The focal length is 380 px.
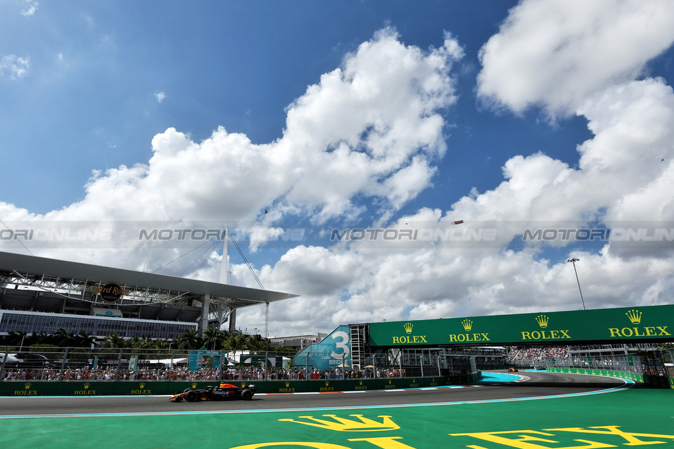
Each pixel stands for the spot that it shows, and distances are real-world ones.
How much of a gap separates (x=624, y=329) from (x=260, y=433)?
1082 inches

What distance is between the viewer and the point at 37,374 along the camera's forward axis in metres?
19.6

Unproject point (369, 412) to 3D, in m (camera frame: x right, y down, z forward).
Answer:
(1.05, 6.33, 12.44)

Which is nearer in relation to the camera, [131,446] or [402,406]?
[131,446]

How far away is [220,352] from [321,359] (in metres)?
7.18

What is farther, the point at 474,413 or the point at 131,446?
the point at 474,413

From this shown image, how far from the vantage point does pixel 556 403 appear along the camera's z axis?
15695 mm

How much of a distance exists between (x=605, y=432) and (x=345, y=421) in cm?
620

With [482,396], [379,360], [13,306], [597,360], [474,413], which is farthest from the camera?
[13,306]

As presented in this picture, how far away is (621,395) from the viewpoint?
20021mm

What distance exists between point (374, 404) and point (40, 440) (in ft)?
38.6

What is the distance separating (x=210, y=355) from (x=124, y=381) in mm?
5204

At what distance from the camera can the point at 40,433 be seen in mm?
7886

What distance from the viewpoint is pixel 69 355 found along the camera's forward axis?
20.7 meters

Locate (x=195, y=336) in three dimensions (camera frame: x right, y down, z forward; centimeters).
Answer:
(-2911, 2328, 7476)

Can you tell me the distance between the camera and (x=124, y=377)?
21340mm

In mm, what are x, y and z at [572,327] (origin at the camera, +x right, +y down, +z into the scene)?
(16776, 7469, 27717)

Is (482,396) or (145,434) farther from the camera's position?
(482,396)

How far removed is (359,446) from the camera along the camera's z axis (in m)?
7.10

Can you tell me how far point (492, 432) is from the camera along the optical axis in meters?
8.89

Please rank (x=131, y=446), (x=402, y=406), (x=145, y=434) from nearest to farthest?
(x=131, y=446) < (x=145, y=434) < (x=402, y=406)

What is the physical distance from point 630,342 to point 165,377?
107 feet

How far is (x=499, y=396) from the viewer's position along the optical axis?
65.1 feet
